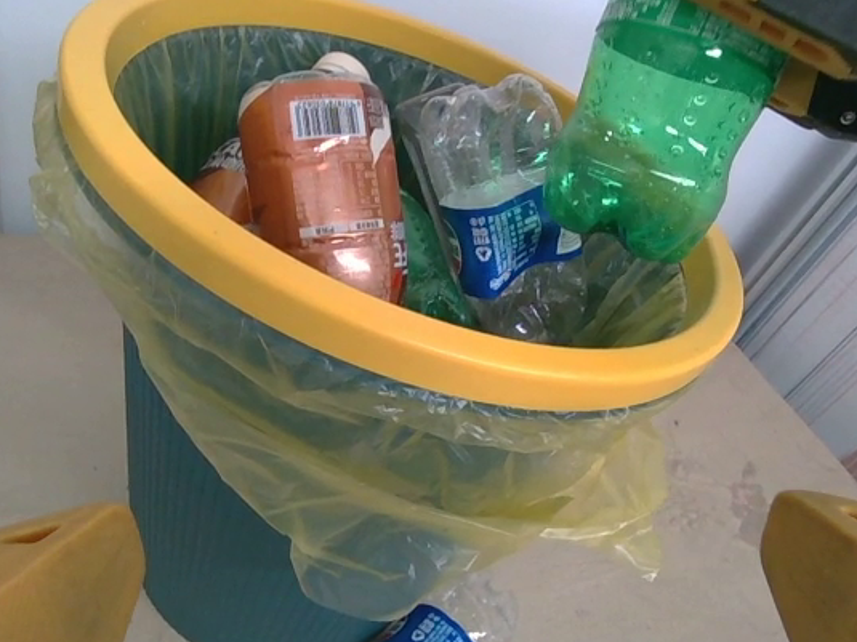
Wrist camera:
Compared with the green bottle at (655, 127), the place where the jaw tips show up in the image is lower.
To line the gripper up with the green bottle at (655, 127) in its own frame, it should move 6.8 cm right and 3.3 cm up.
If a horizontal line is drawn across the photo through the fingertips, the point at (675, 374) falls above it.
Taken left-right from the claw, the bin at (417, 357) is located 0.7 cm left.
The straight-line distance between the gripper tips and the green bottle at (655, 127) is 15.7 cm.
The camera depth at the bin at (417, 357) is 15.1 cm.
